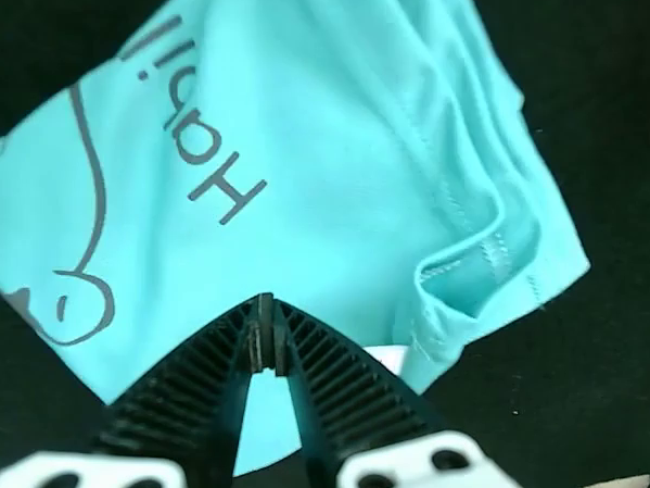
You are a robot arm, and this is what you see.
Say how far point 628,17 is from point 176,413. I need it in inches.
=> Roughly 7.4 inches.
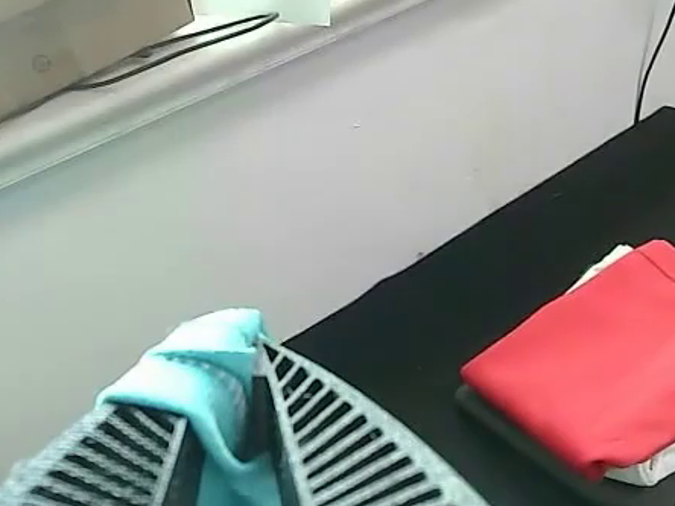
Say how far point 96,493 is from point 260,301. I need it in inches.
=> Roughly 19.2 inches.
